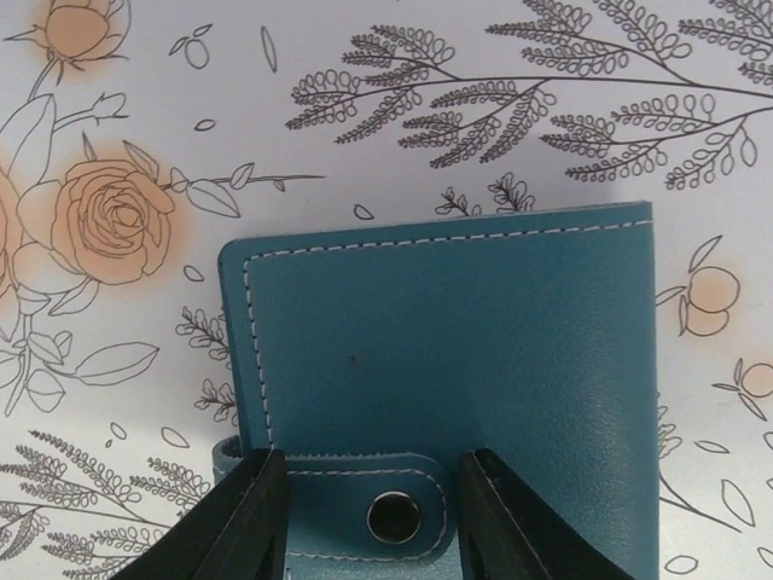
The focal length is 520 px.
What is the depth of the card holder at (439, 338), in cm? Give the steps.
Real span: about 7.4 cm
Opposite edges: (236, 391), (655, 391)
Span in pixels = 655 - 236 = 419 px
Distance = focal length * real span / span in pixels = 520 * 7.4 / 419 = 9.2 cm
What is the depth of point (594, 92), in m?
0.095
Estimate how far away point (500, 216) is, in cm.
8.7
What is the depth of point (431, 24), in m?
0.096
